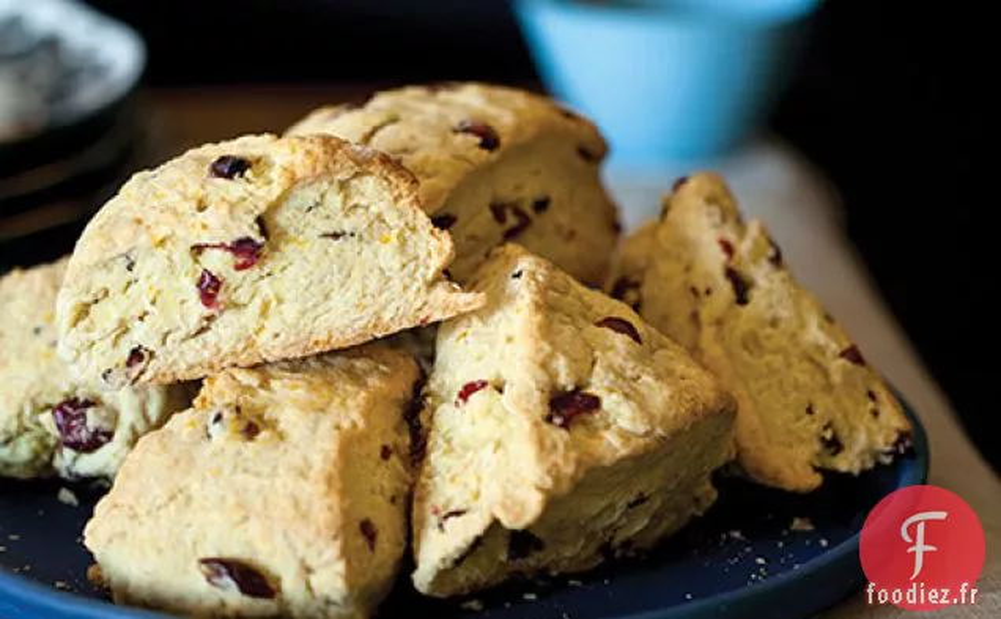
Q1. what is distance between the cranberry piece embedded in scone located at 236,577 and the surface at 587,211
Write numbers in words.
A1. fifteen centimetres

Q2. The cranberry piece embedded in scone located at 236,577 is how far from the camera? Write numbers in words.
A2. forty centimetres

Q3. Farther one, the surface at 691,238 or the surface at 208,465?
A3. the surface at 691,238

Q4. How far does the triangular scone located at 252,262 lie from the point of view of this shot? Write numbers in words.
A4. forty-three centimetres

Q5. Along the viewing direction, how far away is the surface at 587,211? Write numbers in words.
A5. fifty-one centimetres

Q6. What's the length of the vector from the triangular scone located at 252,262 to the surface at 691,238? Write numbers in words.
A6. twelve centimetres

